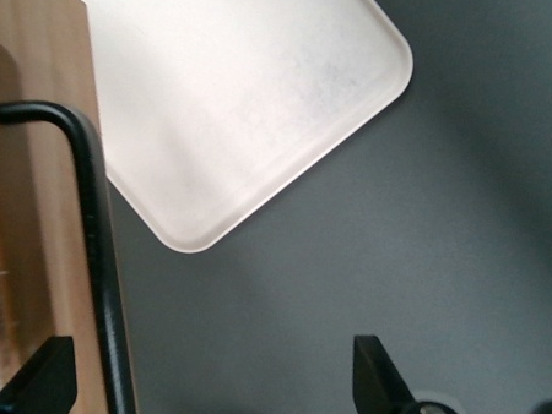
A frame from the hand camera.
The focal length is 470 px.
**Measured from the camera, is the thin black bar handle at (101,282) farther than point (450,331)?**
no

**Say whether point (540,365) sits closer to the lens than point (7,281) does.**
no

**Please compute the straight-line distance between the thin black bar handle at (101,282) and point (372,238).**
0.306 m

